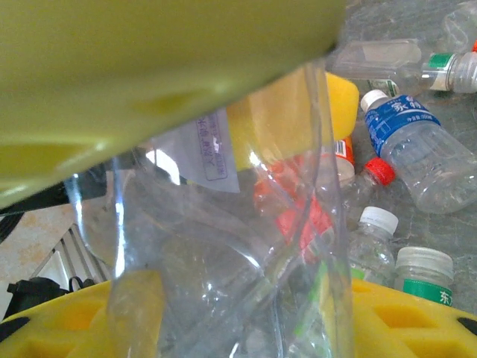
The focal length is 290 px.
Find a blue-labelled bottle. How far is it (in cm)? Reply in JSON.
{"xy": [436, 167], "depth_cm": 24.4}
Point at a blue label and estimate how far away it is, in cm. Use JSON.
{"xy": [403, 111], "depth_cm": 29.2}
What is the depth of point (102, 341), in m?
0.06
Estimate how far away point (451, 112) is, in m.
0.33
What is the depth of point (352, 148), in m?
0.34
